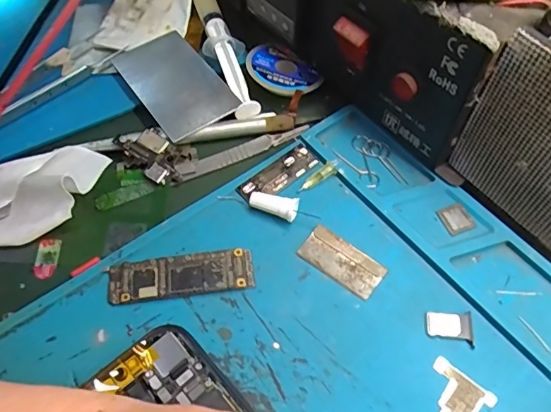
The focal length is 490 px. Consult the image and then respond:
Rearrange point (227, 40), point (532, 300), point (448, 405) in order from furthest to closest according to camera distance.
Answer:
point (227, 40)
point (532, 300)
point (448, 405)

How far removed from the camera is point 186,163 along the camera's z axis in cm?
25.6

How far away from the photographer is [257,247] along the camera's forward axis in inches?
9.12

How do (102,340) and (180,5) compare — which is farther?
(180,5)

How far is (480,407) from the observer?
0.192 metres

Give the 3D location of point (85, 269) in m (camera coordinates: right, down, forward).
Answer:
(-0.087, 0.029, 0.224)

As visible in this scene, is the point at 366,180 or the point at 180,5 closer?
the point at 366,180

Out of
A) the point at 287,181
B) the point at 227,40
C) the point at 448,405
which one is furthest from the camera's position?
the point at 227,40

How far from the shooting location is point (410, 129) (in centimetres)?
24.1

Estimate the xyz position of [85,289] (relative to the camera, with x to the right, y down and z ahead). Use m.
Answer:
(-0.085, 0.038, 0.220)

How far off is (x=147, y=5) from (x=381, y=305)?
0.761ft

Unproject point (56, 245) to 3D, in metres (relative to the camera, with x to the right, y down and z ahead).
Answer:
(-0.104, 0.019, 0.234)

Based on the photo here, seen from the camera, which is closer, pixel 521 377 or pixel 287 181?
pixel 521 377

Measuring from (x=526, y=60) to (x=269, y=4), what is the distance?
139 mm

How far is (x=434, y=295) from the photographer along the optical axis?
214 mm

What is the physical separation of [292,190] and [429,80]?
82 mm

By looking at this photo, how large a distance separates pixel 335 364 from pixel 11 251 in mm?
159

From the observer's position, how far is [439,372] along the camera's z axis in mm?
199

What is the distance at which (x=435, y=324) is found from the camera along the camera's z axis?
208mm

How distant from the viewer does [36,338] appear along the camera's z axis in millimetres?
208

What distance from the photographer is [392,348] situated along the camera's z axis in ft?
0.669

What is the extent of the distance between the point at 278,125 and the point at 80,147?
0.342 feet

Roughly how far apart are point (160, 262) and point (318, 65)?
0.140 meters
